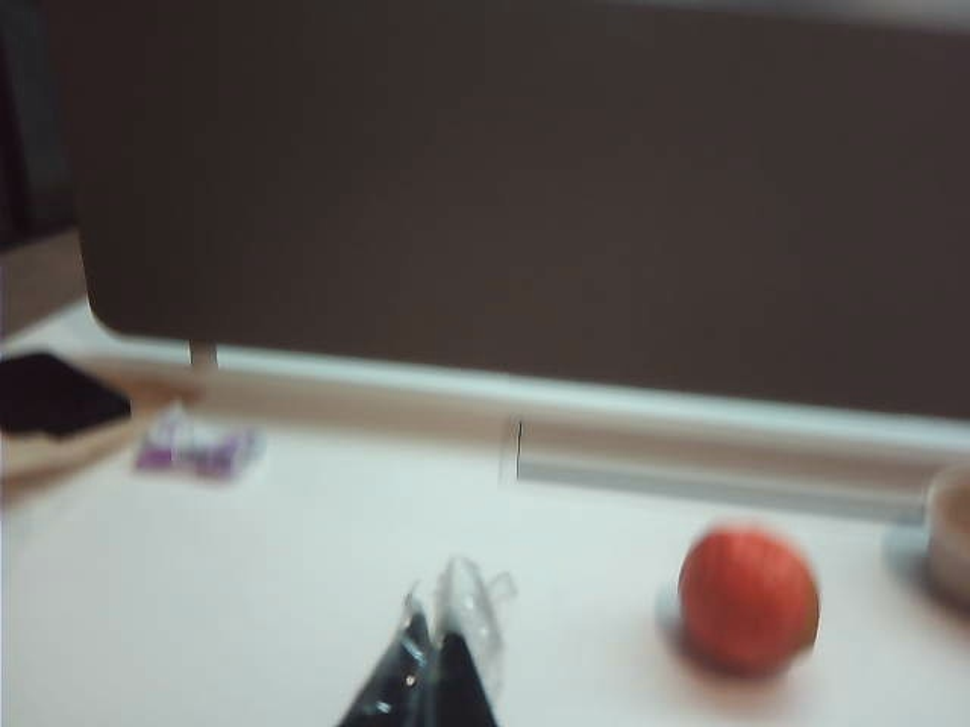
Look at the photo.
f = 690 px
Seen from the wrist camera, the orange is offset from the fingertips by 136 mm to the right.
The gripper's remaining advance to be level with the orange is 189 mm.
